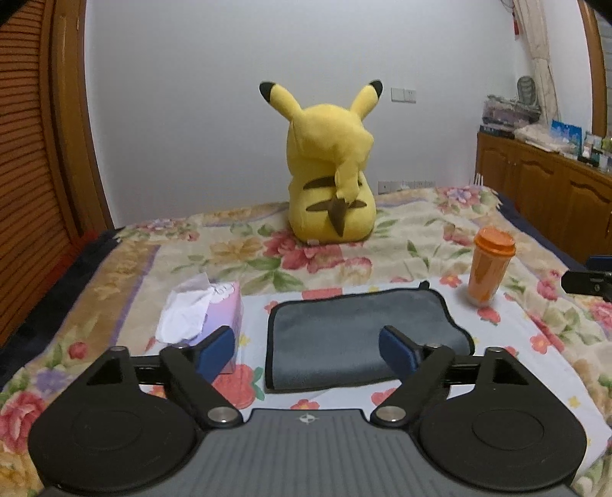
Camera distance of the yellow plush toy near <329, 172> (millimetres)?
Answer:
From the look of it, the yellow plush toy near <329, 172> is 672 mm from the camera.
depth of the grey towel near <344, 337>
I need it in millimetres.
Answer:
The distance from the camera to the grey towel near <344, 337> comes out to 415 mm.
Check which of the wooden cabinet near <543, 184> and the point at <218, 311> is farther from the camera.
Answer:
Looking at the wooden cabinet near <543, 184> and the point at <218, 311>, the one further back is the wooden cabinet near <543, 184>.
